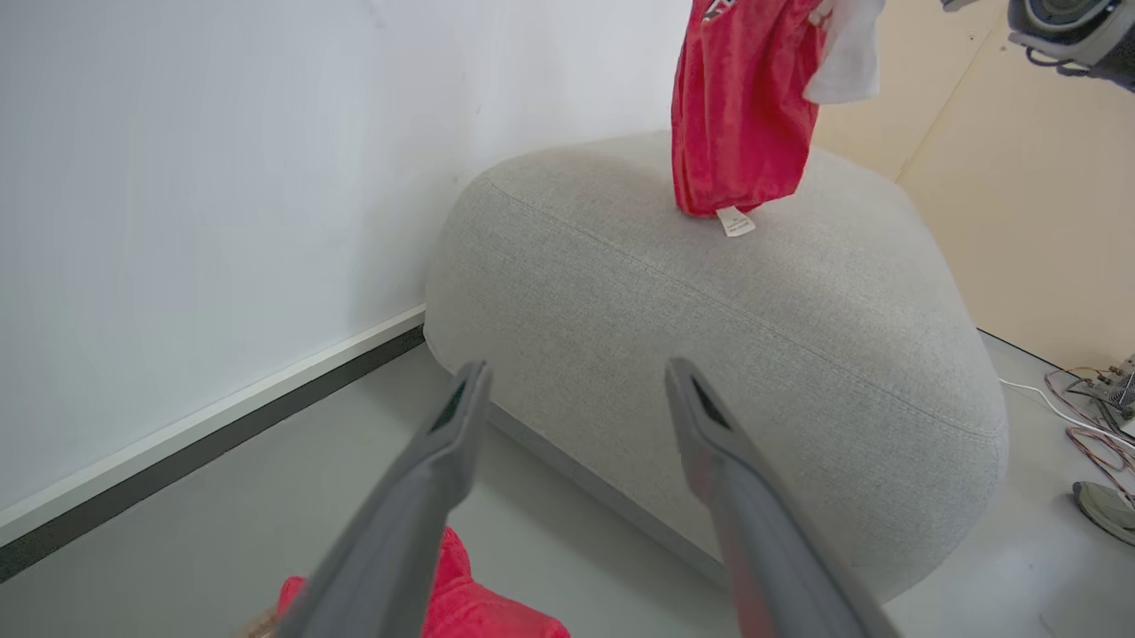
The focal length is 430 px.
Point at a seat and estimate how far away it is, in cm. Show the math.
Pixel: (709, 336)
Edge pixels: (494, 166), (984, 509)
Size in pixels = √((984 − 494)² + (509 − 166)²) = 598 px
Real size ≈ 51.3 cm
Depth = focal length × real size ÷ size in pixels = 430 × 51.3 ÷ 598 = 36.9 cm
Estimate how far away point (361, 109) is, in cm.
42.0
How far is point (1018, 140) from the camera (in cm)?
105.8
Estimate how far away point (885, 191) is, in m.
0.682
